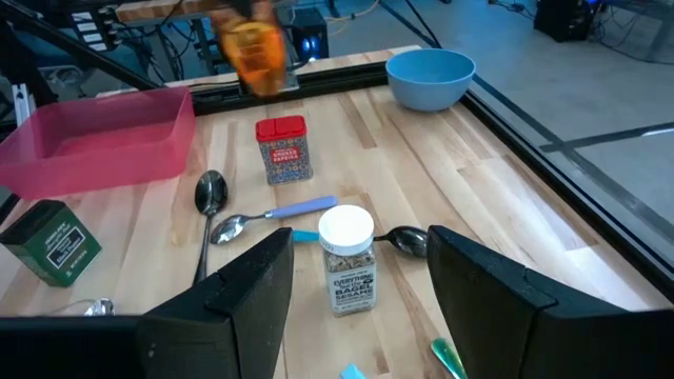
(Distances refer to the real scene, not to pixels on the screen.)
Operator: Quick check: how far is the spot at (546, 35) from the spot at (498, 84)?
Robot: 1177 millimeters.
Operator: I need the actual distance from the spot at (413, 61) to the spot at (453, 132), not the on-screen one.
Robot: 173 millimeters.
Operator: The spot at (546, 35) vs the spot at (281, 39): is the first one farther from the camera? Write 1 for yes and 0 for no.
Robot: 1
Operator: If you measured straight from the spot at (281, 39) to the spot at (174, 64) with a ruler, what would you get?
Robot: 1551 millimeters.
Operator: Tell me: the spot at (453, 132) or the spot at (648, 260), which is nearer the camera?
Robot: The spot at (648, 260).
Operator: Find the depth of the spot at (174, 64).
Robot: 1701 millimeters.
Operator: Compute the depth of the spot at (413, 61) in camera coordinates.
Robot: 636 millimeters.
